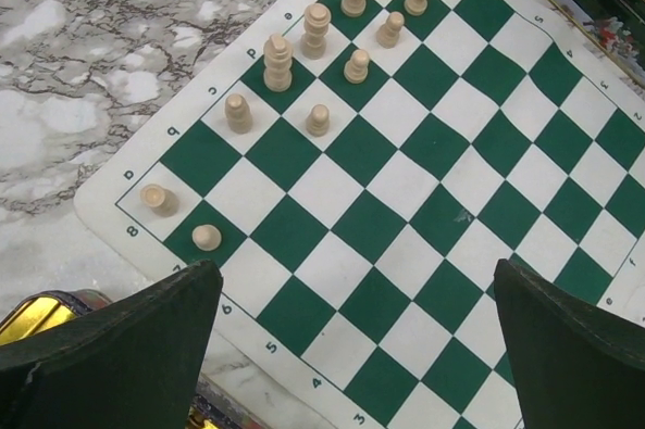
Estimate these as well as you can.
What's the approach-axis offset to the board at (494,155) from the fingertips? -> ~16.8 cm
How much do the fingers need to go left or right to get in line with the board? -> 9.2 cm to the right
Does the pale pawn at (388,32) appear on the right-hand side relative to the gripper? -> Yes
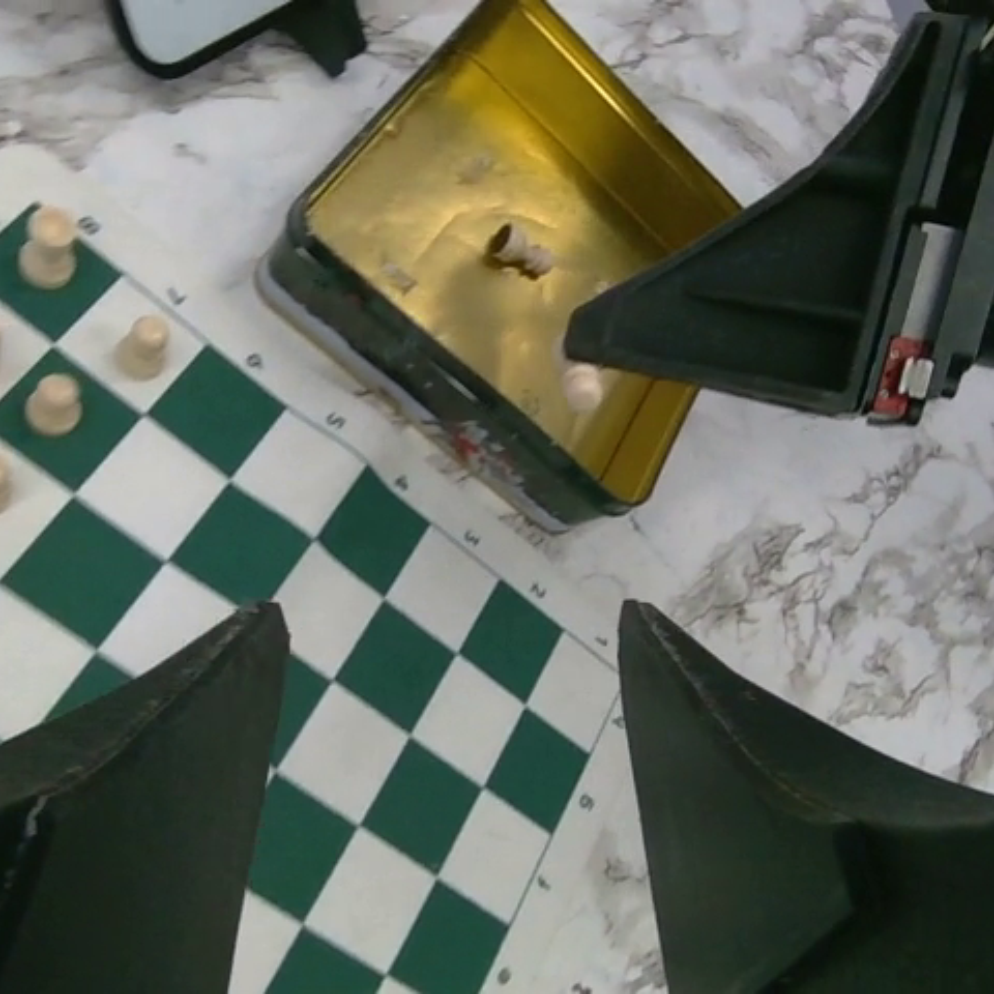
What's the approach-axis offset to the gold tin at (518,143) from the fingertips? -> ~32.1 cm
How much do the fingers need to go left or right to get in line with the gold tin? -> 2.2 cm to the right
